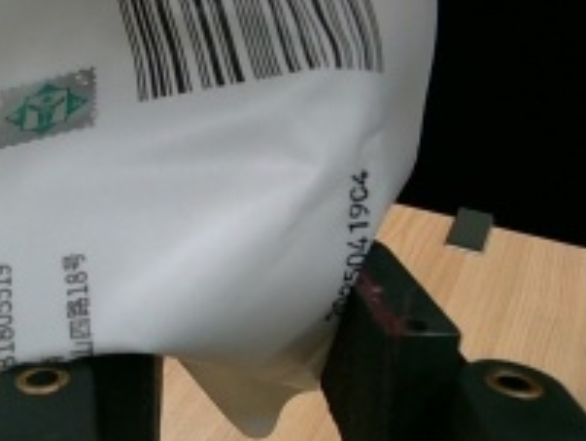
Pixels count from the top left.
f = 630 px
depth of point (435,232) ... 0.392m
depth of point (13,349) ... 0.066m
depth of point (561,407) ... 0.072m
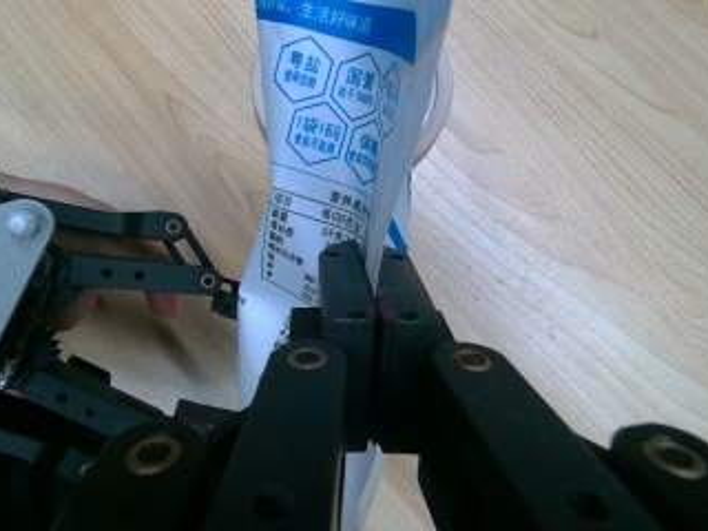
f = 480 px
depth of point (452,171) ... 0.283m
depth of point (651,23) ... 0.307m
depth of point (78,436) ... 0.154m
